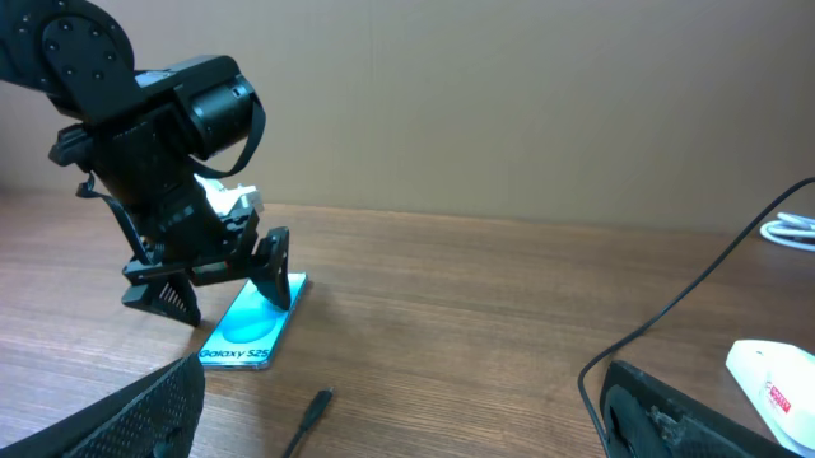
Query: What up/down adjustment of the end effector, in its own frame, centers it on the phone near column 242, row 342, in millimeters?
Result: down by 178 millimeters
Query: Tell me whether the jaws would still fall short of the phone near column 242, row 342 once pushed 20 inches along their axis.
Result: no
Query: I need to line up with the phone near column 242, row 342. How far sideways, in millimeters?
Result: left by 147 millimeters
